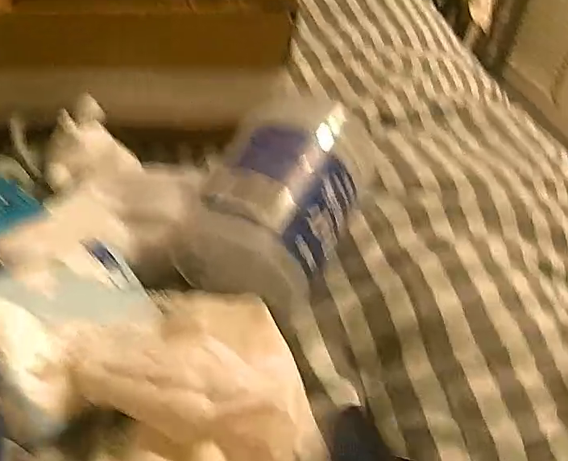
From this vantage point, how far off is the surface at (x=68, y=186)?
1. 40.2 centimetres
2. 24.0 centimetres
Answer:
2
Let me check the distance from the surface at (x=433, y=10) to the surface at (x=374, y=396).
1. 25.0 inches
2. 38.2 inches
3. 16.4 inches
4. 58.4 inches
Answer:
3
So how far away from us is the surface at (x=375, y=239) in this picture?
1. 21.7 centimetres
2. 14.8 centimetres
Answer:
1
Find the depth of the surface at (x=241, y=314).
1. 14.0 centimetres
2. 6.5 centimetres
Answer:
1
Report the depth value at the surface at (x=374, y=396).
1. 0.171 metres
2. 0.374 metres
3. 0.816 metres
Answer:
1
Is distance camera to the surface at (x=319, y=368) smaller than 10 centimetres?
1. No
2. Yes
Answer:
1
